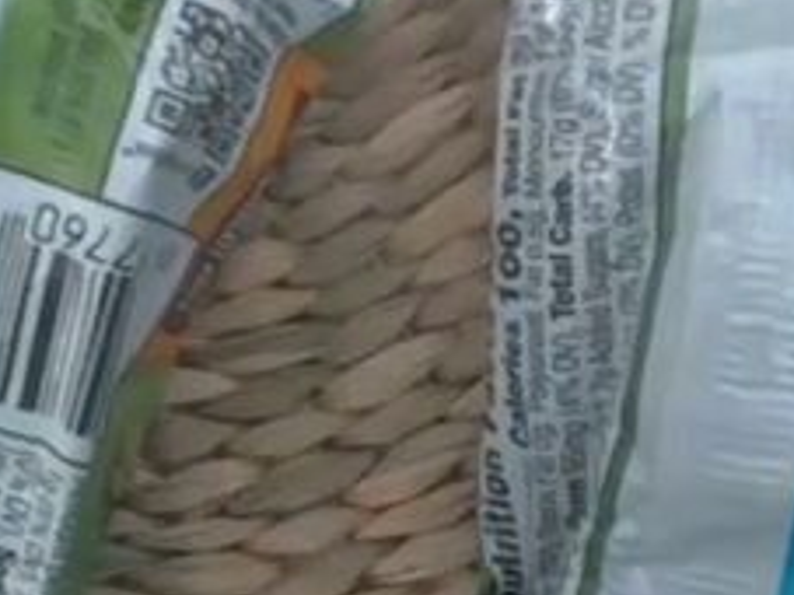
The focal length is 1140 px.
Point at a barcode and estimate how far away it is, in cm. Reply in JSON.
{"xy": [43, 369], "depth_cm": 8.6}
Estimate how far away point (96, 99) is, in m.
0.083
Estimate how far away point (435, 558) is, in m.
0.105
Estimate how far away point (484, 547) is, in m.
0.102
